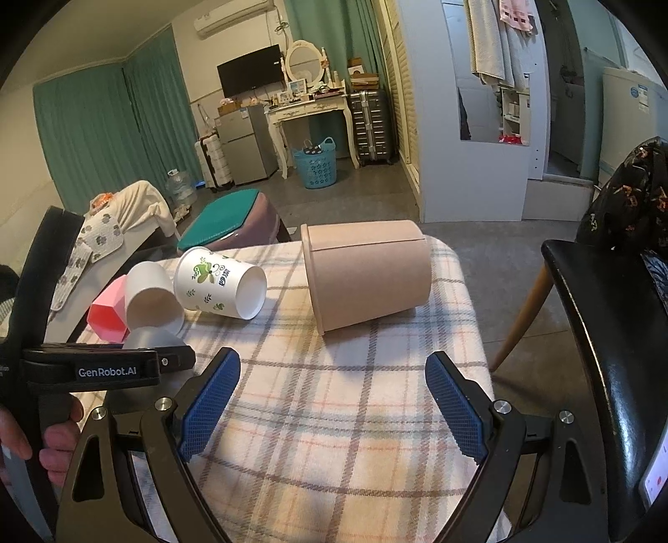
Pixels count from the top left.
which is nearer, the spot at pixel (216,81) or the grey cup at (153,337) The grey cup at (153,337)
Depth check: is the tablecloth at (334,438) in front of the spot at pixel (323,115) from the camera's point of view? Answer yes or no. Yes
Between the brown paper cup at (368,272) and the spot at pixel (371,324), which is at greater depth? The spot at pixel (371,324)
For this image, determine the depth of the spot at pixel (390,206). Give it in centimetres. Roughly 152.8 centimetres
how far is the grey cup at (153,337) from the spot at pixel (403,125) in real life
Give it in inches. Roughly 80.1 inches
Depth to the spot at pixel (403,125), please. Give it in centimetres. Roughly 164.7 centimetres
